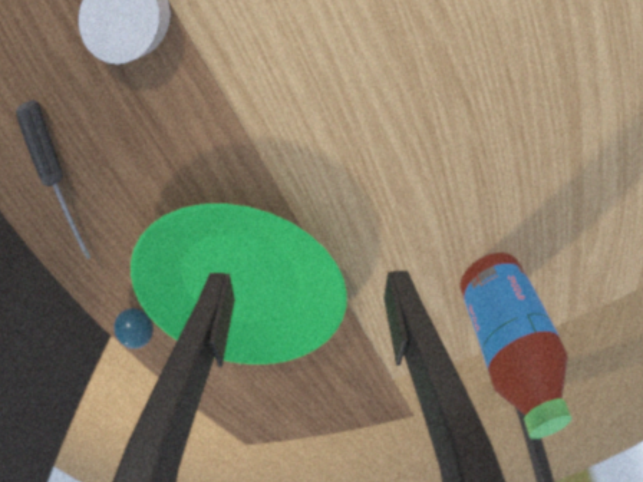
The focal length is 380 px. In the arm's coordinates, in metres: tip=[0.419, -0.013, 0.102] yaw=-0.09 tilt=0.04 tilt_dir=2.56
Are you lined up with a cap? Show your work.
Cap: pixel (124, 17)
Where the gripper would land: (315, 172)
Offset right in the picture: about -0.111 m
Offset up in the picture: about 0.115 m
Picture right, in the arm's axes = (cos(yaw), sin(yaw)) = (cos(-0.09), sin(-0.09)) = (0.996, -0.090)
Picture up, in the arm's axes = (-sin(yaw), cos(yaw)) = (0.090, 0.996)
Move = offset right * picture right + offset up * picture up = -0.111 * (0.996, -0.090) + 0.115 * (0.090, 0.996) = (-0.100, 0.125) m
New position = tip + move = (0.419, -0.013) + (-0.100, 0.125) = (0.319, 0.112) m
Distance to move = sqrt((-0.100)^2 + 0.125^2) = 0.160 m
Lined up (within 0.02 m)? 0.160 >= 0.02, so no
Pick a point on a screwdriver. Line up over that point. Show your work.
Screwdriver: pixel (45, 157)
Where the gripper would land: (315, 172)
Offset right in the picture: about -0.201 m
Offset up in the picture: about 0.028 m
Picture right, in the arm's axes = (cos(yaw), sin(yaw)) = (cos(-0.09), sin(-0.09)) = (0.996, -0.090)
Picture up, in the arm's axes = (-sin(yaw), cos(yaw)) = (0.090, 0.996)
Move = offset right * picture right + offset up * picture up = -0.201 * (0.996, -0.090) + 0.028 * (0.090, 0.996) = (-0.198, 0.046) m
New position = tip + move = (0.419, -0.013) + (-0.198, 0.046) = (0.221, 0.033) m
Distance to move = sqrt((-0.198)^2 + 0.046^2) = 0.203 m
Lined up to begin with (within 0.02 m)? 0.203 >= 0.02, so no
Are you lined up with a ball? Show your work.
Ball: pixel (134, 327)
Where the gripper would land: (315, 172)
Offset right in the picture: about -0.165 m
Offset up in the picture: about -0.137 m
Picture right, in the arm's axes = (cos(yaw), sin(yaw)) = (cos(-0.09), sin(-0.09)) = (0.996, -0.090)
Picture up, in the arm's axes = (-sin(yaw), cos(yaw)) = (0.090, 0.996)
Move = offset right * picture right + offset up * picture up = -0.165 * (0.996, -0.090) + (-0.137) * (0.090, 0.996) = (-0.177, -0.122) m
New position = tip + move = (0.419, -0.013) + (-0.177, -0.122) = (0.242, -0.135) m
Distance to move = sqrt((-0.177)^2 + (-0.122)^2) = 0.215 m
Lined up (within 0.02 m)? 0.215 >= 0.02, so no
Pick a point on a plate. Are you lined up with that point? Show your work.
Plate: pixel (263, 270)
Where the gripper would land: (315, 172)
Offset right in the picture: about -0.042 m
Offset up in the picture: about -0.083 m
Picture right, in the arm's axes = (cos(yaw), sin(yaw)) = (cos(-0.09), sin(-0.09)) = (0.996, -0.090)
Picture up, in the arm's axes = (-sin(yaw), cos(yaw)) = (0.090, 0.996)
Move = offset right * picture right + offset up * picture up = -0.042 * (0.996, -0.090) + (-0.083) * (0.090, 0.996) = (-0.049, -0.079) m
New position = tip + move = (0.419, -0.013) + (-0.049, -0.079) = (0.370, -0.092) m
Distance to move = sqrt((-0.049)^2 + (-0.079)^2) = 0.093 m
Lined up (within 0.02 m)? 0.093 >= 0.02, so no
